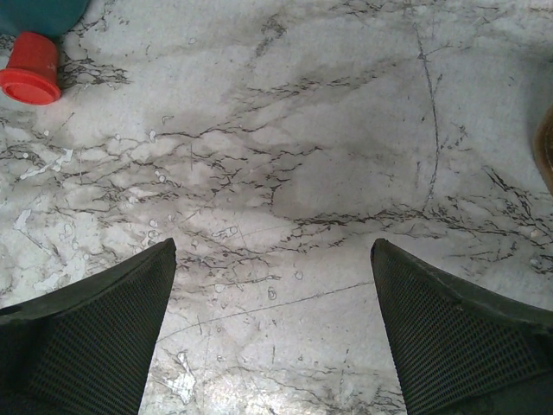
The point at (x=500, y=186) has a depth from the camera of 214 millimetres.
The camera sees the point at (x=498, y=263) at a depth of 212 millimetres.
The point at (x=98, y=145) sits 251 millimetres from the camera.
